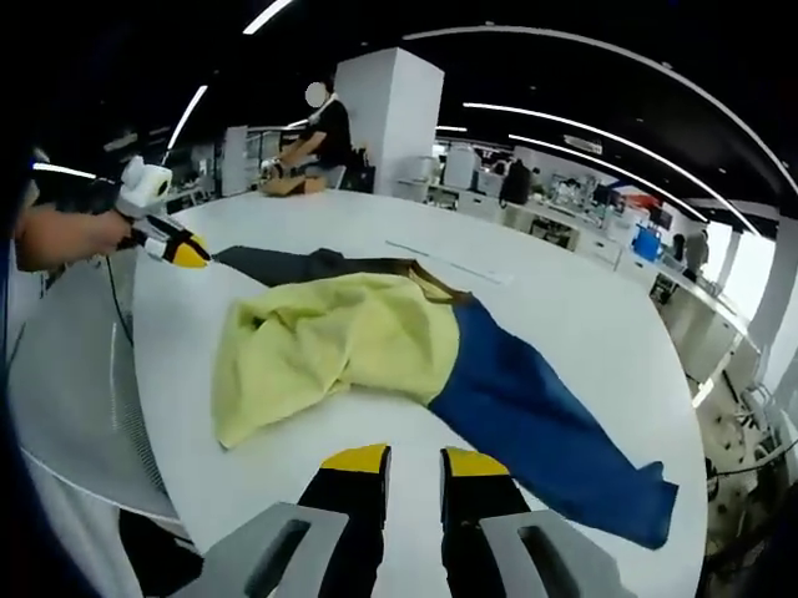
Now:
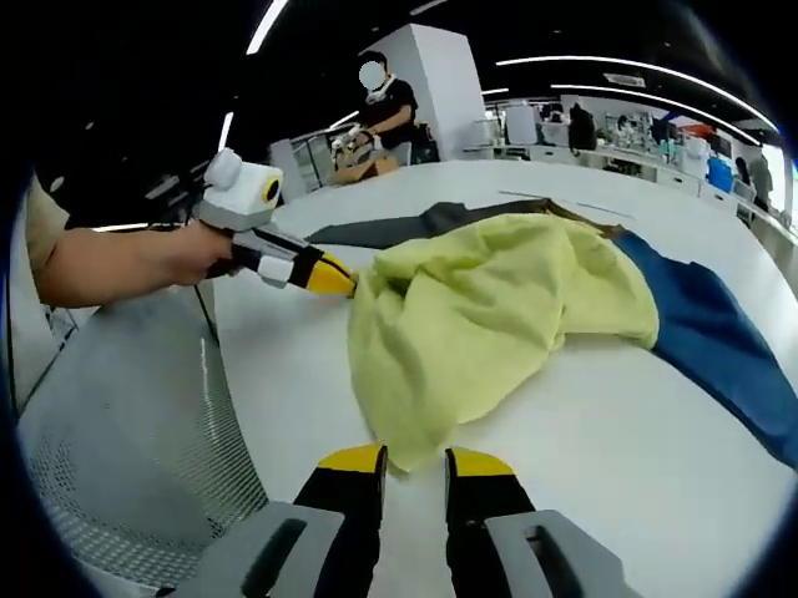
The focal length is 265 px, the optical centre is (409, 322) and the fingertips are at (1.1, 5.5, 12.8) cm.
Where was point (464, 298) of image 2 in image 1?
[292, 342]
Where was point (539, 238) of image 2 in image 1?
[361, 303]
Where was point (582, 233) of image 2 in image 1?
[412, 301]
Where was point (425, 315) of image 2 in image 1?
[258, 350]
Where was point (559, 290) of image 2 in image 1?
[347, 349]
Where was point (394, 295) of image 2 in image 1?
[250, 330]
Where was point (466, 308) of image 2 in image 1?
[284, 351]
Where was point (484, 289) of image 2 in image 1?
[298, 339]
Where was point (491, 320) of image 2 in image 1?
[295, 363]
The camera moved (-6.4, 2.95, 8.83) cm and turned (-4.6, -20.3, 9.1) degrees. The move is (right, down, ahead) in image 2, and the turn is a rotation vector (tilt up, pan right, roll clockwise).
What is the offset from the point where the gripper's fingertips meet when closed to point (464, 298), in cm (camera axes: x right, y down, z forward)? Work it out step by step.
Same point in image 1: (292, 342)
Lens distortion: too large to triangulate
Estimated depth ≈ 18.0 cm
Right of the camera = (x - centre x) · depth / focal length = (464 - 409) · 18.0 / 265 = 3.7 cm
Down from the camera = (y - centre y) · depth / focal length = (298 - 322) · 18.0 / 265 = -1.6 cm
Offset = (right, down, depth) - fingertips = (3.7, -1.6, 18.0) - (1.1, 5.5, 12.8) = (2.6, -7.1, 5.2) cm
Would the fingertips close on that exact spot? no
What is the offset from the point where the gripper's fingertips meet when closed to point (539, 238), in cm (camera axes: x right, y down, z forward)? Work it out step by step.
Same point in image 1: (361, 303)
Lens distortion: too large to triangulate
Estimated depth ≈ 18.0 cm
Right of the camera ≈ 10.1 cm
Down from the camera ≈ -6.5 cm
Offset = (right, down, depth) - fingertips = (10.1, -6.5, 18.0) - (1.1, 5.5, 12.8) = (9.0, -12.0, 5.2) cm
Would the fingertips close on that exact spot? no
